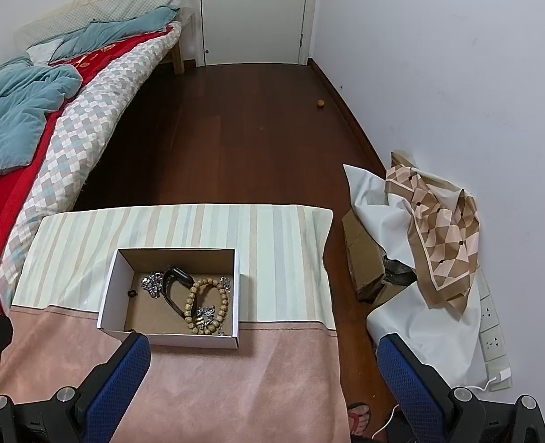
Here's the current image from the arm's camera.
Estimate depth: the white cardboard box at 114,283. Measure in centimeters. Digits only. -> 32.9
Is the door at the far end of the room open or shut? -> The door looks shut.
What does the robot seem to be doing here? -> The gripper seems to be reaching toward the box of jewelry, perhaps to pick something from it or put something in it.
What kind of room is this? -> It looks like a bedroom with a dark wooden floor and pale walls.
